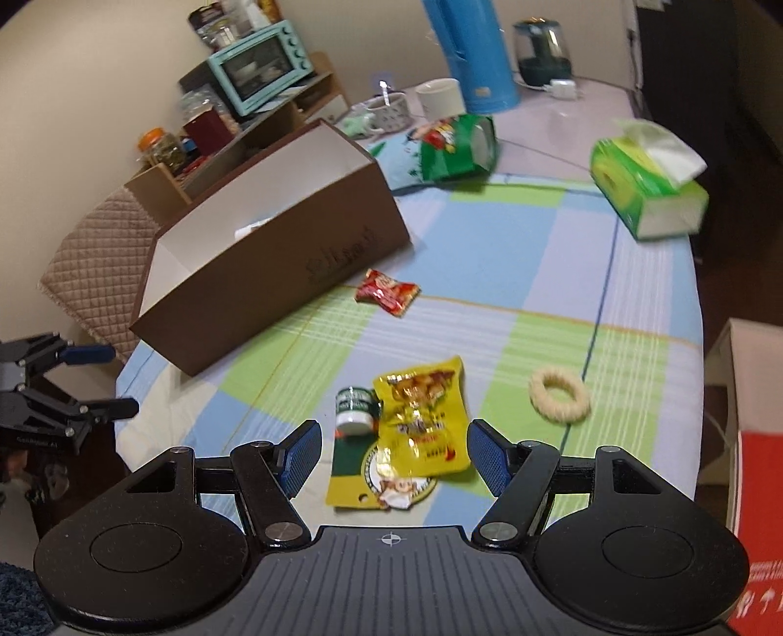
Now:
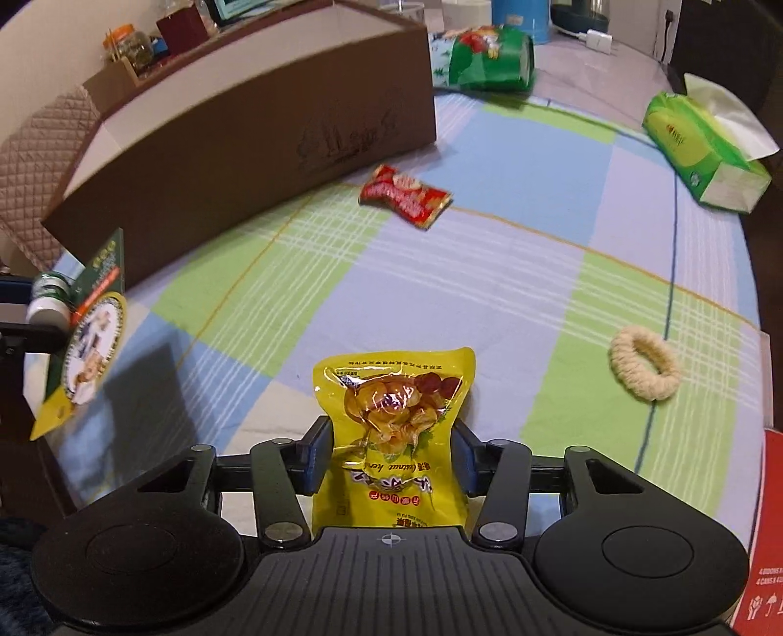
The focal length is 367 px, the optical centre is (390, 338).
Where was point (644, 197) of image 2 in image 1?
[581, 250]
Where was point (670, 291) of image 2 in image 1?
[594, 331]
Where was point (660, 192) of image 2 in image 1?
[599, 240]
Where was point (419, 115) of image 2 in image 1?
[390, 226]
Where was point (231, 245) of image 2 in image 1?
[271, 339]
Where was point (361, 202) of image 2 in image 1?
[357, 300]
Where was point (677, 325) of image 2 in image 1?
[598, 358]
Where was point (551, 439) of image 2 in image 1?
hidden
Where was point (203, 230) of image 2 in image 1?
[250, 329]
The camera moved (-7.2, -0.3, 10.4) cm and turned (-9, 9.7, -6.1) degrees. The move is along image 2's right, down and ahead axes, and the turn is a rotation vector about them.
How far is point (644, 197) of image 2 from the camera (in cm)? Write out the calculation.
Same point in image 1: (581, 250)
Lens distortion: too large to triangulate
Depth ≈ 25.0 cm
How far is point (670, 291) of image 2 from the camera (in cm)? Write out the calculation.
Same point in image 1: (594, 331)
Lens distortion: too large to triangulate
Depth ≈ 20.8 cm
